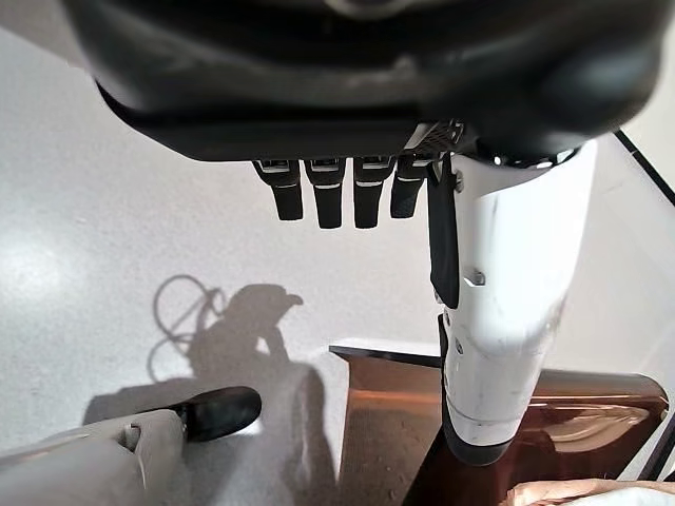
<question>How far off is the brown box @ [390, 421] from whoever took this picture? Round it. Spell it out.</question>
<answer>sixty-one centimetres</answer>
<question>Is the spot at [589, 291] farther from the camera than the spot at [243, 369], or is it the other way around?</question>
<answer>the spot at [589, 291]</answer>
